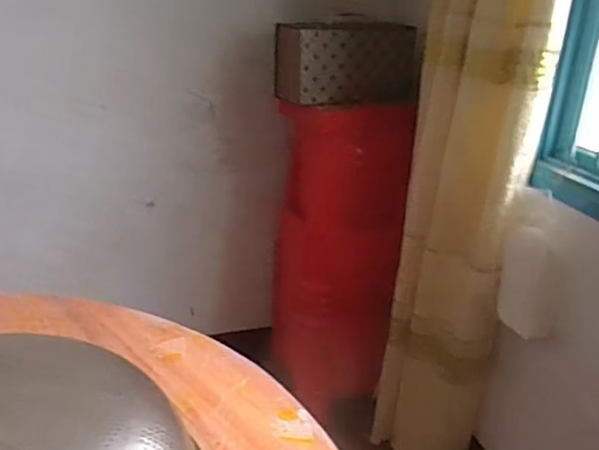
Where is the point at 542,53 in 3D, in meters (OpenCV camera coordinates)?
(0.530, -0.373, 1.322)

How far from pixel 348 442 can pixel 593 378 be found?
77.6cm

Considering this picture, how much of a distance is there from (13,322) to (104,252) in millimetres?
779

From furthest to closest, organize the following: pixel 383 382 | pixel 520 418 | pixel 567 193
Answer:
pixel 383 382 > pixel 520 418 > pixel 567 193

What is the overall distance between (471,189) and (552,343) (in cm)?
41.0

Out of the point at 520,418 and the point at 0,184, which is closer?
the point at 520,418

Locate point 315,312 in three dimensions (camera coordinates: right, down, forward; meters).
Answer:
(0.049, 0.271, 1.877)

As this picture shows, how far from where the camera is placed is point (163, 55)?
191.3 centimetres

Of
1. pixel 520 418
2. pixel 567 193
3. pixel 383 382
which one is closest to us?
pixel 567 193

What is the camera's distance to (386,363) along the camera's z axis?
181.3 cm

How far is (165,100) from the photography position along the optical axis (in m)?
1.947

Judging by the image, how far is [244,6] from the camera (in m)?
1.907

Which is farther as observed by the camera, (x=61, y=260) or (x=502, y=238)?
(x=61, y=260)

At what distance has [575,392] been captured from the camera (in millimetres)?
1414

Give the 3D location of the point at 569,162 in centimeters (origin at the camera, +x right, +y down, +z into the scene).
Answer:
(63.2, -14.6, 142.1)

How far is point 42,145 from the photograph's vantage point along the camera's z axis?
191.2 centimetres

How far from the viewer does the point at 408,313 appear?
173.4 cm

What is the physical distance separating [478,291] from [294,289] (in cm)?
58.9

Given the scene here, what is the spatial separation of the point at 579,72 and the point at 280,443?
103.9 centimetres

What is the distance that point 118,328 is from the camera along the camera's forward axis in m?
1.222

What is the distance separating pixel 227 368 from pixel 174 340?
0.140m

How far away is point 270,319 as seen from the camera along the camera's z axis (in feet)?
7.274

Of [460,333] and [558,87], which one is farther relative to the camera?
[460,333]
